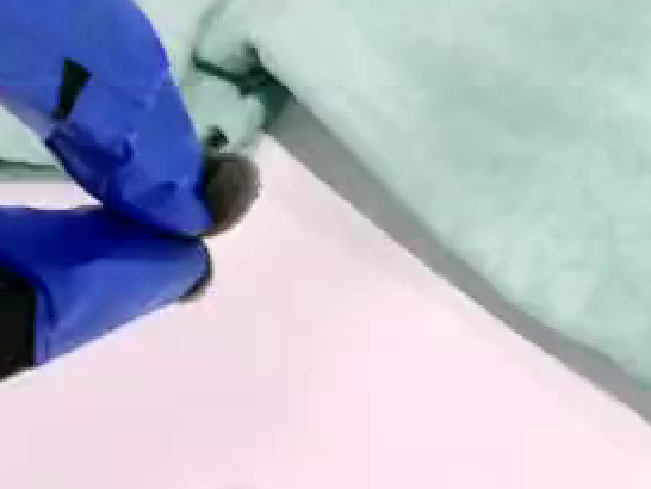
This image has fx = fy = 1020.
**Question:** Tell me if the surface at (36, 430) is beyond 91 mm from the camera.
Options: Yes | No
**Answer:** Yes

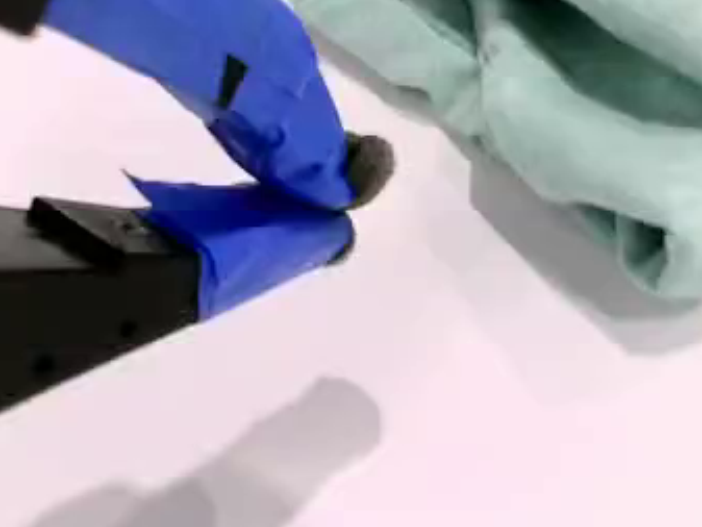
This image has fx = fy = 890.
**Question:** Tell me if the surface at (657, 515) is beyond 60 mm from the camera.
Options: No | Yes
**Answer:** Yes

